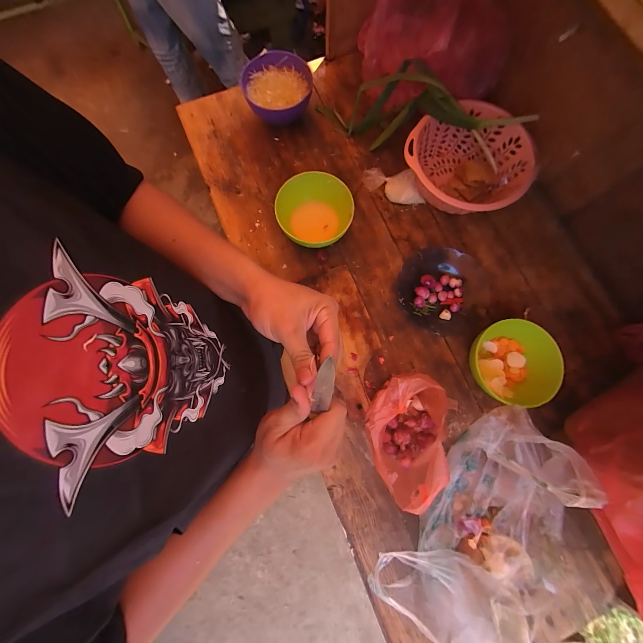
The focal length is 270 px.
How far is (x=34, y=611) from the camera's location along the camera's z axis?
13.1cm

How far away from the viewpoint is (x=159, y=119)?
1553 mm

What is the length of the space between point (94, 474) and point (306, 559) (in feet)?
4.46

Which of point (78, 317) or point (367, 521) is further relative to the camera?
point (367, 521)

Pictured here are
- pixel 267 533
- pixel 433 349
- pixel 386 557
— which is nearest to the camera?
pixel 386 557

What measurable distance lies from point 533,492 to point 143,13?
168.4 centimetres

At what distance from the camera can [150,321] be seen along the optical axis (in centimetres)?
21.3

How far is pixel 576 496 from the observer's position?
1.061 ft

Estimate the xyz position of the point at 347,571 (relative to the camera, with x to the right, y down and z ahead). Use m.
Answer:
(0.107, 1.045, 1.133)

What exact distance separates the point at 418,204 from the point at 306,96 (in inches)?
13.37

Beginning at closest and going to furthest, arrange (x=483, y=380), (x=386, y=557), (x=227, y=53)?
(x=386, y=557), (x=483, y=380), (x=227, y=53)

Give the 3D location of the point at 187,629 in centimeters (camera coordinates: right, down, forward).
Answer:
(-55.0, 126.4, 111.2)

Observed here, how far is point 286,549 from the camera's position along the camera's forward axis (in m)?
1.16

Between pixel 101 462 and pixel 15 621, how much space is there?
66 millimetres

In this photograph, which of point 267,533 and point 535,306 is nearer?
point 535,306

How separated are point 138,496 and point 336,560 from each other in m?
1.33

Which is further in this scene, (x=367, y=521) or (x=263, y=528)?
(x=263, y=528)

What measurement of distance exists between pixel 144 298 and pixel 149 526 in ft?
0.52

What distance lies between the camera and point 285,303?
0.26m

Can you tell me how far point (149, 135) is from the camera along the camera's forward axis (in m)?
1.57

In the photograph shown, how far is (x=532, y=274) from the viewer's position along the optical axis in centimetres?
56.9

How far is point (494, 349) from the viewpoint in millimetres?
531

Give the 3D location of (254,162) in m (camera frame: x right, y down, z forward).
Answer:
(-0.154, -0.369, 0.628)
